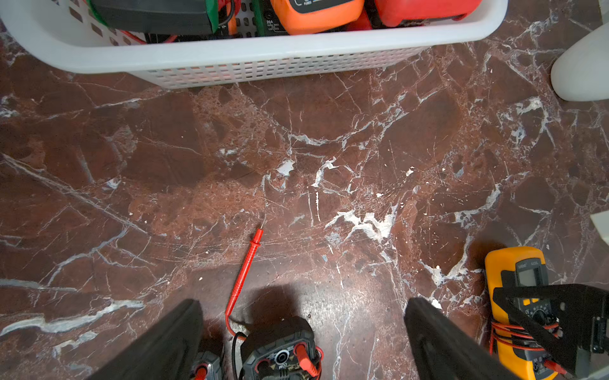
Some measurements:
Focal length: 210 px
**Question:** Where should a robot be, right or left of the basket at [55, 28], to pull it away from the side edge of the picture it's nearest?
**Answer:** right

**Question:** To drag the basket at [55, 28] away from the centre of the photo, which way should it be pulled, right or left?
**Answer:** left

**Question:** If you push the multimeter at [514, 265] sideways from its right side, as seen from the camera, does it move away from the gripper or toward the gripper?
**Answer:** toward the gripper

**Question:** If I want a cropped picture showing the multimeter at [514, 265] without the red probe at [254, 243], should I cut from the right or left side?
**Answer:** left

